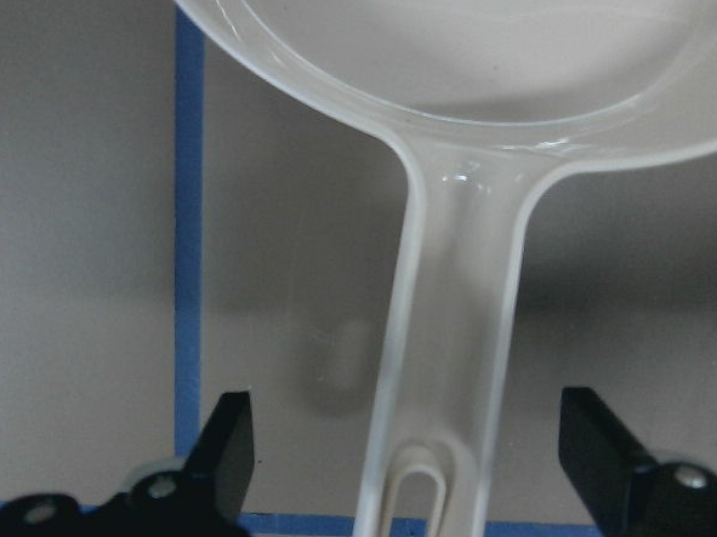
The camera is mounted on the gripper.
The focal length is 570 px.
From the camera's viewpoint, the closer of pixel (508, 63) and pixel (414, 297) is pixel (414, 297).
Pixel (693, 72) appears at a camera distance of 19.6 cm.
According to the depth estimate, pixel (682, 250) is 21.6 cm from the camera.
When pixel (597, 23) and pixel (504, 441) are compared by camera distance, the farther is pixel (504, 441).
